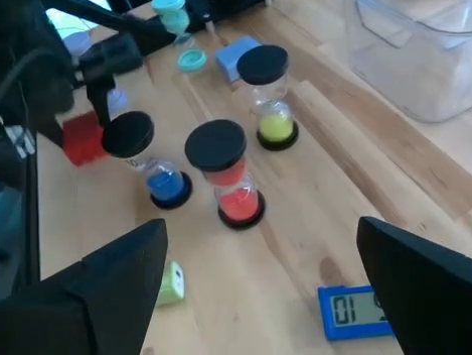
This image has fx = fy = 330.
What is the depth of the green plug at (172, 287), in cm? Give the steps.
True size ≈ 3.3 cm
Endpoints: (168, 305), (179, 265)
Apparent size = √((179 − 168)² + (305 − 265)²) = 41 px
Depth = focal length × true size / apparent size = 330 × 3.3 / 41 = 26.6 cm
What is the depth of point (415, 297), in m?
0.078
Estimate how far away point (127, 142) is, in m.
0.264
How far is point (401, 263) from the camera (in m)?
0.083
